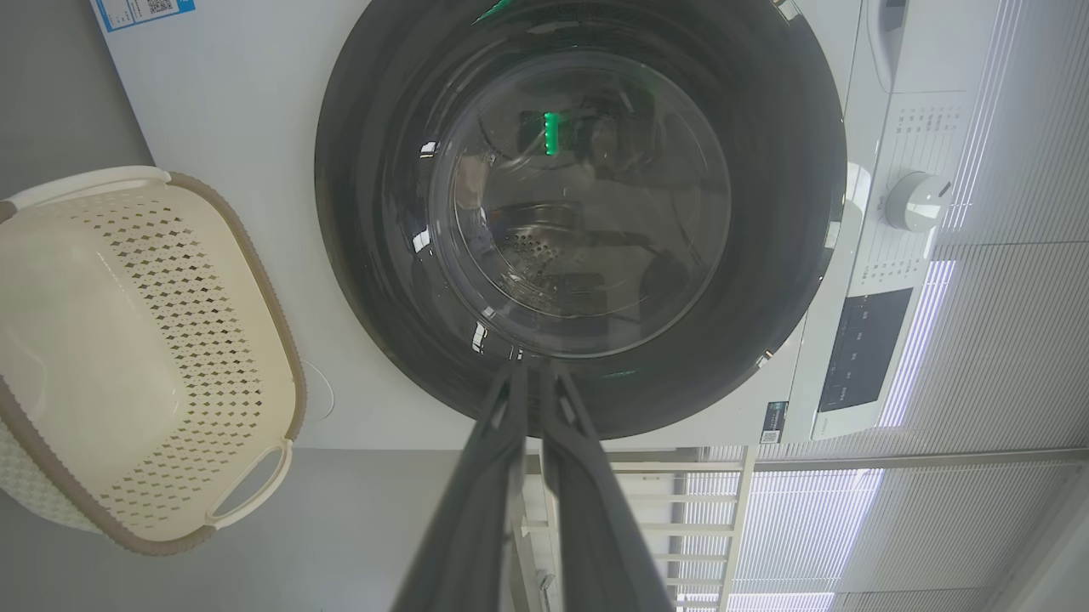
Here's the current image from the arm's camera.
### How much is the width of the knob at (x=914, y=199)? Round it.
5 cm.

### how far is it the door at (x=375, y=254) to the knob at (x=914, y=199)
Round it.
51 cm.

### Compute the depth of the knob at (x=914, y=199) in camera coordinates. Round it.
37 cm.

